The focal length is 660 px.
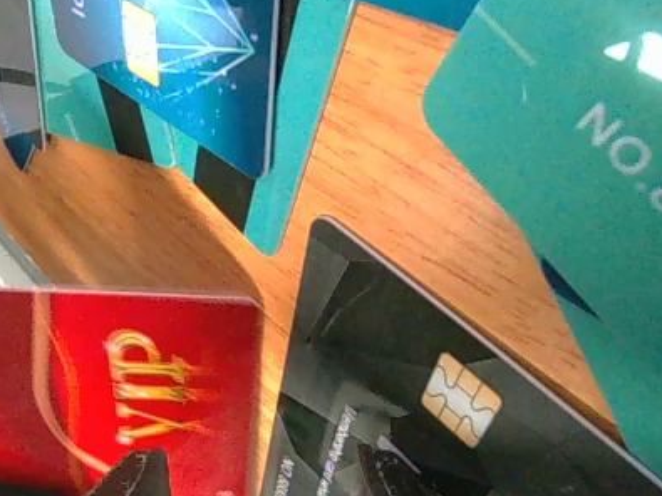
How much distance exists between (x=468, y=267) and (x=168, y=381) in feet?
0.208

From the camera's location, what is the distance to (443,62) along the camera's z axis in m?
0.059

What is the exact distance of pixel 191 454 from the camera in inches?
4.88

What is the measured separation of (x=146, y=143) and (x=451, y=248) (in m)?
0.058

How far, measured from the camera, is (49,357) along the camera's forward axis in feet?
0.353

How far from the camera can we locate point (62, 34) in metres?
0.109

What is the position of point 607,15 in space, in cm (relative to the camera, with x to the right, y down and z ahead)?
(1.9, -1.6, 4.6)

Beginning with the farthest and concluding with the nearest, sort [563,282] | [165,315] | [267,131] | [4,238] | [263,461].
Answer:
[4,238]
[263,461]
[165,315]
[267,131]
[563,282]

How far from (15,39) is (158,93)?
0.051m

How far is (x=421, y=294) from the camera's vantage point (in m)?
0.075

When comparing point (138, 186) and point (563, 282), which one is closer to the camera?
point (563, 282)

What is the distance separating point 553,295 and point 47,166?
122 mm

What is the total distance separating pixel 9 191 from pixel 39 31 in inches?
2.98

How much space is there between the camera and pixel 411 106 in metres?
0.065

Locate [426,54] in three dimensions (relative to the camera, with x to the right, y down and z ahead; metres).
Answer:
(0.009, -0.018, 0.061)

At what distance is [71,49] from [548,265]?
89mm

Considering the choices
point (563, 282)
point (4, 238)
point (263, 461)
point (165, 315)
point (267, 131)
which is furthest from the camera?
point (4, 238)

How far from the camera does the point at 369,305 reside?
82 millimetres

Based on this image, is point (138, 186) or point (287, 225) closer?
point (287, 225)

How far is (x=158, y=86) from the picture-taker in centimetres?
9.5

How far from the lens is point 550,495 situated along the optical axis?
73 millimetres

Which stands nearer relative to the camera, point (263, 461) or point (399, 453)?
point (399, 453)

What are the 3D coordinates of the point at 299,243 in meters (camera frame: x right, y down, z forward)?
(-0.004, -0.001, 0.089)
